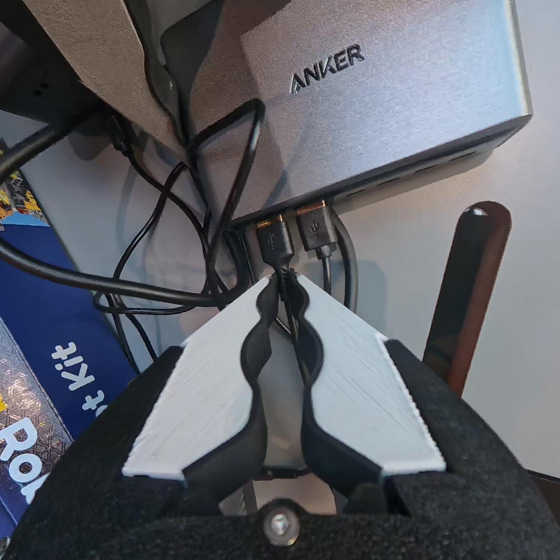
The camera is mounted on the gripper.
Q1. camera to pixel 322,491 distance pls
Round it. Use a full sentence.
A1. The distance between the lens and pixel 322,491 is 0.18 m.

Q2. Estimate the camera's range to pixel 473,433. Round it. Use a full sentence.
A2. The range from the camera to pixel 473,433 is 0.07 m.

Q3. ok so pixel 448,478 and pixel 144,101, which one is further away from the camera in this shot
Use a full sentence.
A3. Given pixel 448,478 and pixel 144,101, the farther one from the lens is pixel 144,101.

